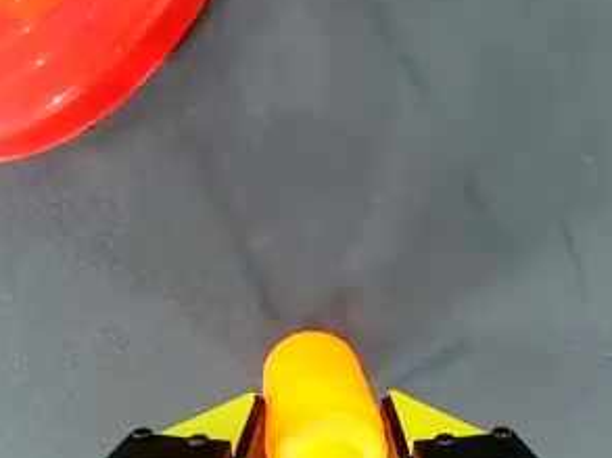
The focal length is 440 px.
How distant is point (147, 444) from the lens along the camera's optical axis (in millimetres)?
79

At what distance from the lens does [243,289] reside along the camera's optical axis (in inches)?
5.82

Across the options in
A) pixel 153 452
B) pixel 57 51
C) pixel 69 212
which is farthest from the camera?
pixel 69 212

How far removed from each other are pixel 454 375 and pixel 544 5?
0.155 meters

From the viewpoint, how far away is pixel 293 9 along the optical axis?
143 millimetres

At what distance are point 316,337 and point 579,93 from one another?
5.61 inches

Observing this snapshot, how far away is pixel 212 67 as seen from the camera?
143 mm

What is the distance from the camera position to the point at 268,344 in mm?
149

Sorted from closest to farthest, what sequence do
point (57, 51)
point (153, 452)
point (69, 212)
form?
point (153, 452) < point (57, 51) < point (69, 212)

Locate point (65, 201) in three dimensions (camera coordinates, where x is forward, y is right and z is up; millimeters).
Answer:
(142, -87, 10)

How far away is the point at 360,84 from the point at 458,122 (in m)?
0.038

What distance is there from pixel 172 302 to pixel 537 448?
0.165 metres

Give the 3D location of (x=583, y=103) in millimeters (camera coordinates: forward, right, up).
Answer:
(150, 113, 53)

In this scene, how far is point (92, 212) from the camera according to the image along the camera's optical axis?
14.3cm

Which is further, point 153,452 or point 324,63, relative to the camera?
point 324,63

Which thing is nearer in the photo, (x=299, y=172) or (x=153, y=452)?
(x=153, y=452)

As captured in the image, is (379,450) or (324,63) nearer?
(379,450)

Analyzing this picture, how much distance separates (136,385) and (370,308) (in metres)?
0.090

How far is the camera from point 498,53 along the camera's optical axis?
14.7 centimetres

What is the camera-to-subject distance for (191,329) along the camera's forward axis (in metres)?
0.147

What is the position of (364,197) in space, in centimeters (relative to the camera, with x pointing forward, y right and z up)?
(14.9, 2.0, 1.1)

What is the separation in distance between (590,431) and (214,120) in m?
0.211

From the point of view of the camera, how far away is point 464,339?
153 millimetres
